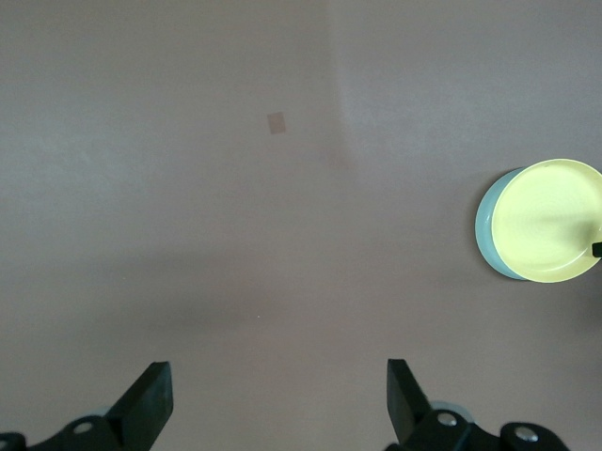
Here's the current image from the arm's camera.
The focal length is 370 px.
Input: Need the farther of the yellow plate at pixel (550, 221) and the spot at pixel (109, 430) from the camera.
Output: That would be the yellow plate at pixel (550, 221).
